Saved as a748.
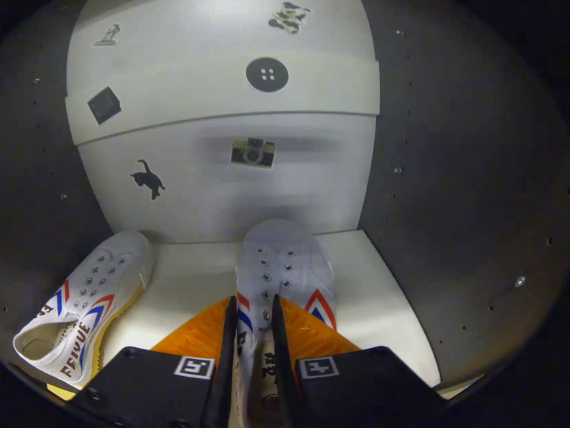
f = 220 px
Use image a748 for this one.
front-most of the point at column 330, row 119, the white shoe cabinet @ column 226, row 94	the white shoe cabinet @ column 226, row 94
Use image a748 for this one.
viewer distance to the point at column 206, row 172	0.240 metres
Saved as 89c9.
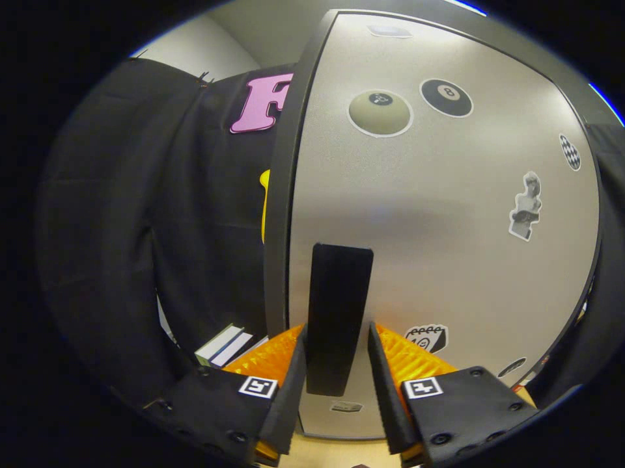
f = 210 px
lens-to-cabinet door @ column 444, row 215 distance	0.114 metres
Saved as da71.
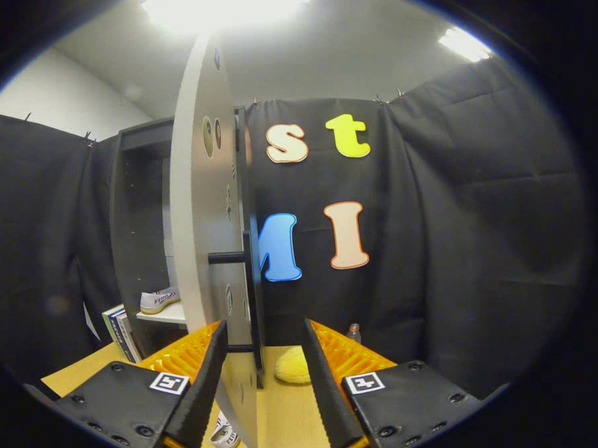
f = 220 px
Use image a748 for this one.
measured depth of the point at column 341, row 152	0.244 metres
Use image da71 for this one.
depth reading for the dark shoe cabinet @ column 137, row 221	0.466 metres
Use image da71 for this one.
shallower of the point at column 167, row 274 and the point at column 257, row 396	the point at column 257, row 396
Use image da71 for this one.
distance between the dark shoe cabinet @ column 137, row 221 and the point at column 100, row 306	0.737 metres
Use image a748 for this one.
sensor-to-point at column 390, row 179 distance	0.221 metres
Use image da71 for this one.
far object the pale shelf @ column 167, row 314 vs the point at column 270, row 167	the point at column 270, row 167
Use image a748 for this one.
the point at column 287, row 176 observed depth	0.256 metres
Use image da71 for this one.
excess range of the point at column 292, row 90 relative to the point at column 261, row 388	0.722 metres
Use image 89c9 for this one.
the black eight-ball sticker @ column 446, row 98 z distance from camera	0.101 metres
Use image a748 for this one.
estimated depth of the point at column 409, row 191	0.191 metres
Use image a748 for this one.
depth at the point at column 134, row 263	0.204 metres
